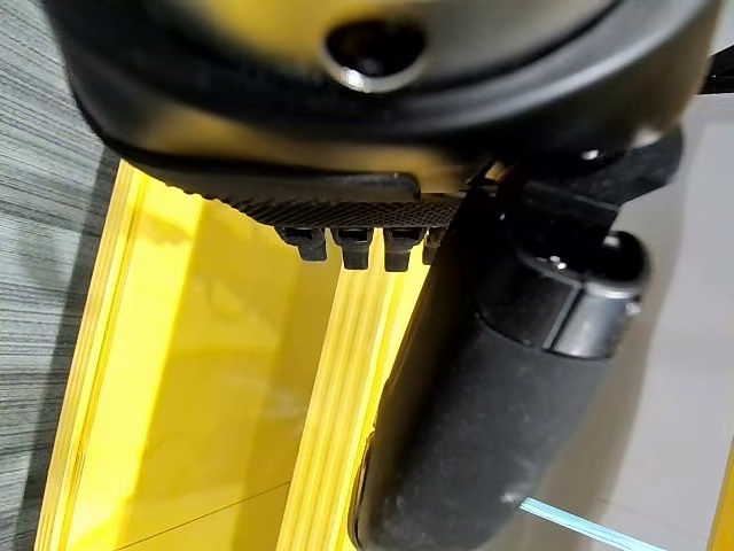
Input: In this image, which is closer: the surface at (432,234) or the surface at (419,429)?
[A] the surface at (432,234) [B] the surface at (419,429)
Output: B
Input: Range to the surface at (119,235)?
[A] 453 millimeters [B] 796 millimeters [C] 258 millimeters
Output: A
Input: what depth is the surface at (325,22) at
[A] 85 millimeters [B] 10 millimeters [C] 20 millimeters [D] 41 millimeters
Output: D
Input: i need the depth for the surface at (505,460)
[A] 76 millimeters [B] 46 millimeters [C] 17 millimeters [D] 28 millimeters
Output: A
Input: Compute the norm of the vector from the surface at (249,398) to the surface at (119,235).
[A] 162 millimeters [B] 347 millimeters
Output: B
Input: Taking depth into account, what's the distance between the surface at (505,460) and the surface at (325,22)?
[A] 156 millimeters [B] 85 millimeters
Output: B
